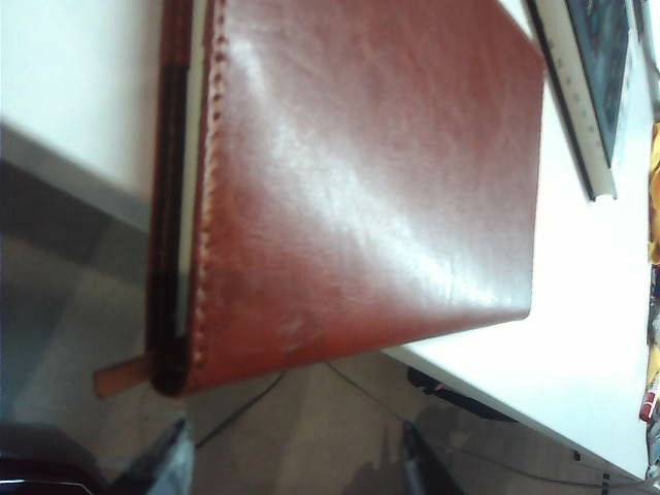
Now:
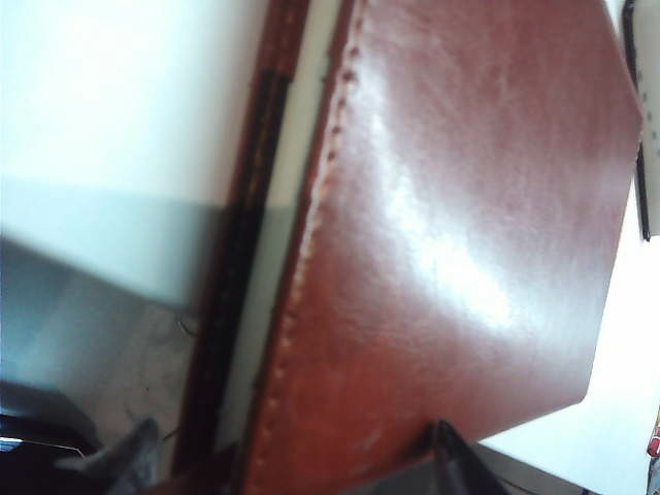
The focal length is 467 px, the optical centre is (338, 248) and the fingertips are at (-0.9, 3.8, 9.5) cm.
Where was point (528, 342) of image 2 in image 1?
[442, 259]
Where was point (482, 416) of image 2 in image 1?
[404, 317]
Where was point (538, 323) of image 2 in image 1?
[451, 242]
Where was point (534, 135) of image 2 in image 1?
[409, 85]
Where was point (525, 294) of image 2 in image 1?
[430, 217]
